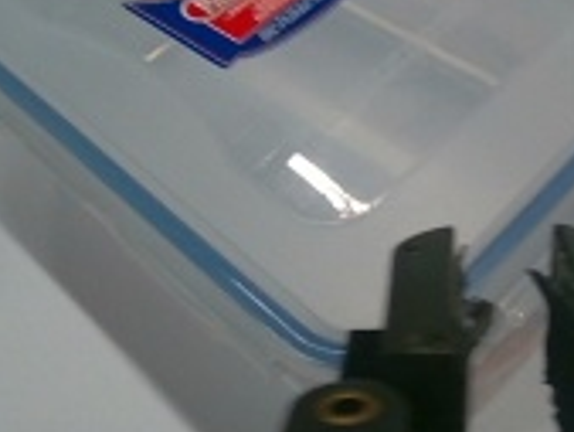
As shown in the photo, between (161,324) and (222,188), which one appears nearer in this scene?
(222,188)

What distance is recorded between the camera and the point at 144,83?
0.587ft

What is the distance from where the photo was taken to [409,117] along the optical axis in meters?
0.15

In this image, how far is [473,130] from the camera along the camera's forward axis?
146mm

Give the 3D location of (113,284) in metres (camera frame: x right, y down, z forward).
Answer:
(-0.050, 0.021, 0.238)

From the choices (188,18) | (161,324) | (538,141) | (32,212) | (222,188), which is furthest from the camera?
(32,212)

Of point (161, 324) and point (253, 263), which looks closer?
point (253, 263)

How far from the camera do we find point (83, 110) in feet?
0.59

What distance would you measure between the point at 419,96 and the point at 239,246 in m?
0.05

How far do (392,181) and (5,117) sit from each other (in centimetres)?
10.0

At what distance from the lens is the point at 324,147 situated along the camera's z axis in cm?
15.5

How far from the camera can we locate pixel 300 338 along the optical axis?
118mm

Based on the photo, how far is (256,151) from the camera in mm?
159

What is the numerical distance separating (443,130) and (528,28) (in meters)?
0.03

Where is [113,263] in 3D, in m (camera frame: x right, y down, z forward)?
(-0.051, 0.015, 0.242)

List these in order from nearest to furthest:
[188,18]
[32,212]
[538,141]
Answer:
[538,141] < [188,18] < [32,212]

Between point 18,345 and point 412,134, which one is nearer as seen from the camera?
point 412,134

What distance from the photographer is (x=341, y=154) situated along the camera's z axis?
0.501ft

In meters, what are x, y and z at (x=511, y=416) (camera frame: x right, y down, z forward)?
(0.055, 0.050, 0.174)

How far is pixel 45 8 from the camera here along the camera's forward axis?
0.676ft

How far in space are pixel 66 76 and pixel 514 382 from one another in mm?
131

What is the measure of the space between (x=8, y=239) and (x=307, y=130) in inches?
5.56

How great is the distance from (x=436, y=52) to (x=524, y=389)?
0.281 feet
